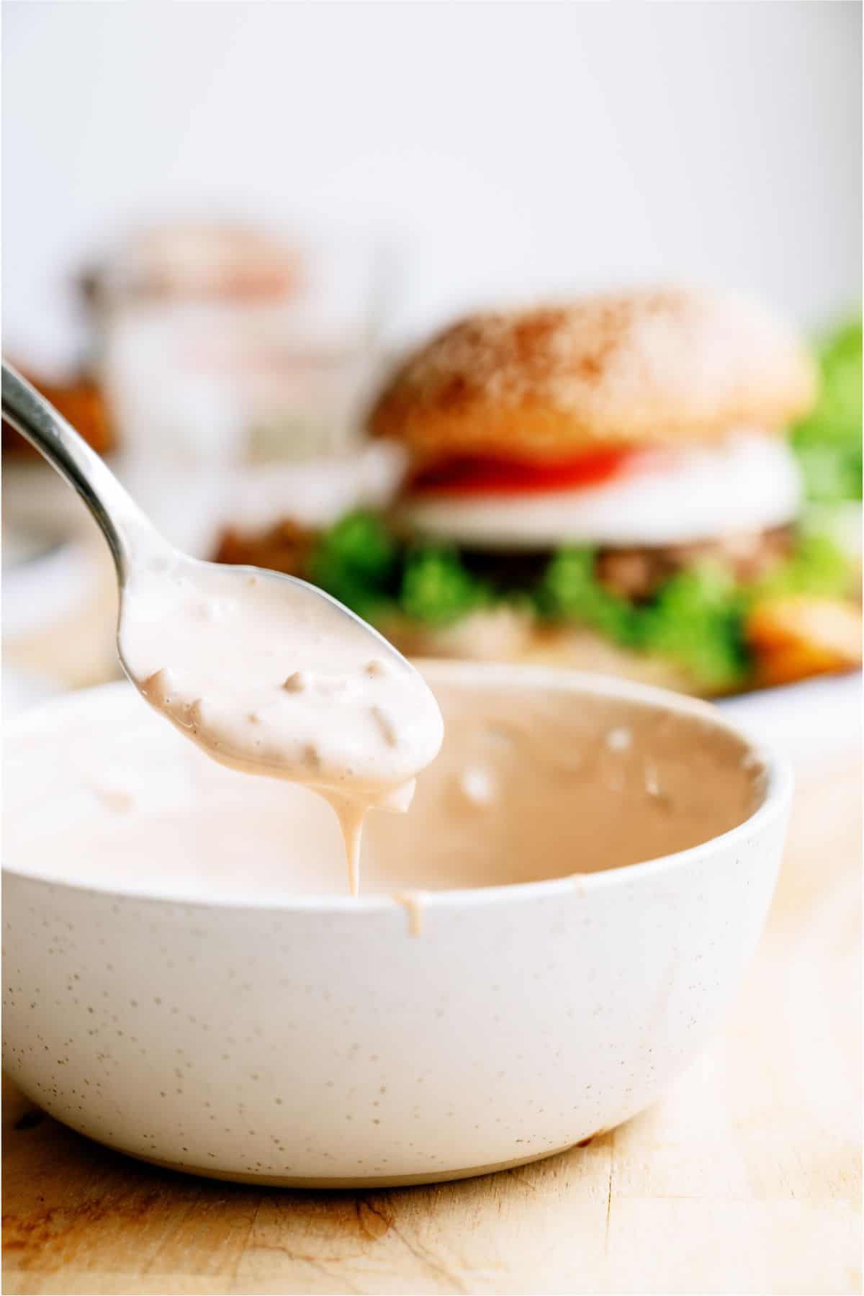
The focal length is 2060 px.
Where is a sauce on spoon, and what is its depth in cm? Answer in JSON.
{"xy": [280, 686], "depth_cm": 29.5}
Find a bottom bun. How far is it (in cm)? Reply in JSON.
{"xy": [534, 647], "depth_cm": 49.5}
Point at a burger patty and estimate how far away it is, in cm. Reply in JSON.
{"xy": [530, 568], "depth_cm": 50.7}
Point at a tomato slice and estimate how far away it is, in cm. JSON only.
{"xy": [522, 473], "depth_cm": 51.0}
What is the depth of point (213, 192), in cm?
75.7
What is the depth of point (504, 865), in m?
0.333
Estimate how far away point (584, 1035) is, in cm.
27.1
